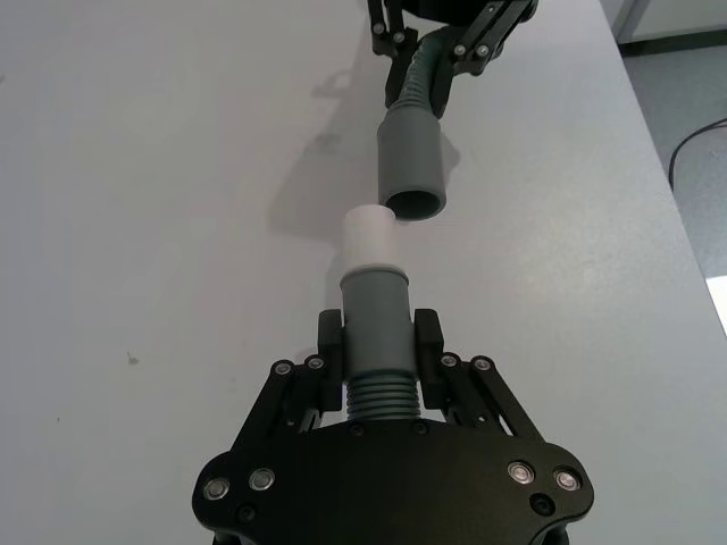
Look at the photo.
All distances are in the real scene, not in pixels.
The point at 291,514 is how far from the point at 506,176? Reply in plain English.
Estimated: 21.8 cm.
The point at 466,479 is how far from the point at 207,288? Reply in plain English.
Estimated: 18.7 cm.
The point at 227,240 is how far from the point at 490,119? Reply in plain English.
Estimated: 17.2 cm.
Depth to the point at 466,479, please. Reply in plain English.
Its depth is about 9.1 cm.
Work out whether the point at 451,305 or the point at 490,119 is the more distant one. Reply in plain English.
That would be the point at 490,119.
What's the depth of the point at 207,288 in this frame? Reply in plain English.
It's 24.2 cm away.
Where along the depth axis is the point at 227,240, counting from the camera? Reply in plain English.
The point at 227,240 sits about 25.2 cm away.
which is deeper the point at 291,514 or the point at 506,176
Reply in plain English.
The more distant is the point at 506,176.
